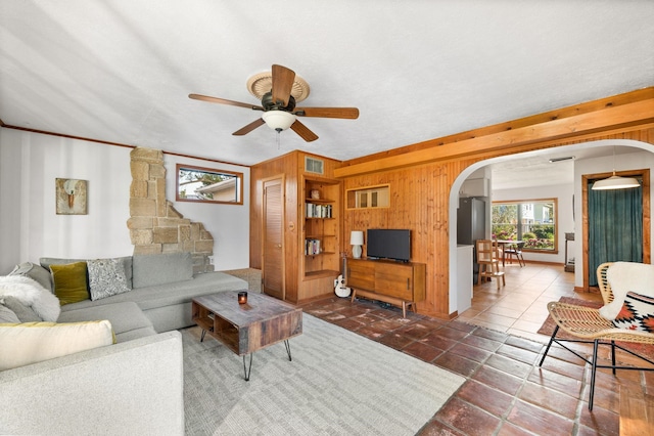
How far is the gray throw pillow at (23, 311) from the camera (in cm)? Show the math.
Endpoints: (0, 297), (41, 320)
Physical span ≈ 30.2 cm
Span in the image = √((41 − 0)² + (320 − 297)²) = 47 px
Focal length ≈ 270 px
Depth = focal length × physical span / span in the image = 270 × 30.2 / 47 = 173.5 cm
